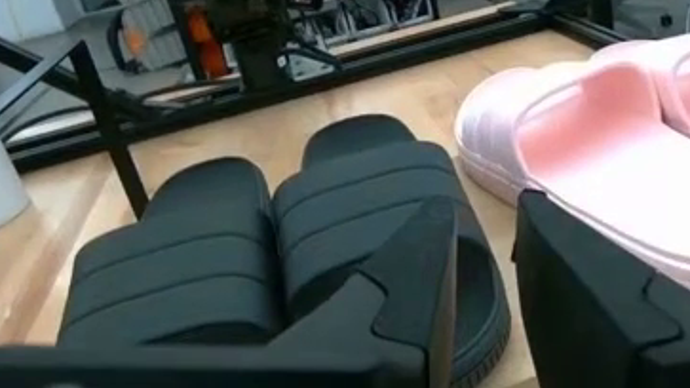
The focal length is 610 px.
From the fingertips, the distance to the pink slide located at (561, 132) comes to 251mm.
